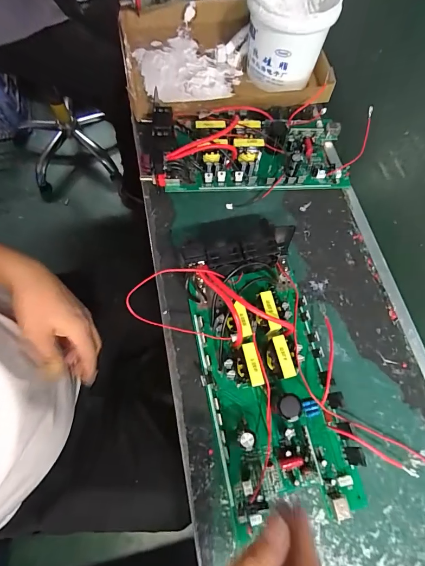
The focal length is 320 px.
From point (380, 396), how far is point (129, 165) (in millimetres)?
1121

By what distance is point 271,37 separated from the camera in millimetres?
413

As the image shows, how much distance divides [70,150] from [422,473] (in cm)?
146.0

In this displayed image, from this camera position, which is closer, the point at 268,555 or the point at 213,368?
the point at 268,555

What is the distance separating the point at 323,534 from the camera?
303 millimetres

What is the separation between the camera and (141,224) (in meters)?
1.201

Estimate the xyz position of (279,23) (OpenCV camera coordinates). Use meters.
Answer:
(0.088, -0.336, 0.392)

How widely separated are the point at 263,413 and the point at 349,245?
0.234 m

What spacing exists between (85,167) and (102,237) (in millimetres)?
318

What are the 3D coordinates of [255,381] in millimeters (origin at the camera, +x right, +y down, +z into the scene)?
(42, 96, 315)

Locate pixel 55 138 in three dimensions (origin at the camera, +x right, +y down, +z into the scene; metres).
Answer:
(-0.661, -0.613, 1.340)

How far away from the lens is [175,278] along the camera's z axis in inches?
15.47

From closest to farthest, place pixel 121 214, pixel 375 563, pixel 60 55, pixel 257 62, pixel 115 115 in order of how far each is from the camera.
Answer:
pixel 375 563, pixel 257 62, pixel 60 55, pixel 115 115, pixel 121 214

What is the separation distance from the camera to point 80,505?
1.520 feet

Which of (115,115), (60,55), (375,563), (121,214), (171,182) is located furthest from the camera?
(121,214)

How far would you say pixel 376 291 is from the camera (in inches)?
15.29

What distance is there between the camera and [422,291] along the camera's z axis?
2.366ft

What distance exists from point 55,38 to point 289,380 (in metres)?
1.047

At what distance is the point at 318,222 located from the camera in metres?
0.418

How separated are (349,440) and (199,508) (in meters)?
0.157

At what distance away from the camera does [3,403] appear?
12.49 inches

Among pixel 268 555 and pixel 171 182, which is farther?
pixel 171 182

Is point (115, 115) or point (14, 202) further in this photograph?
point (14, 202)
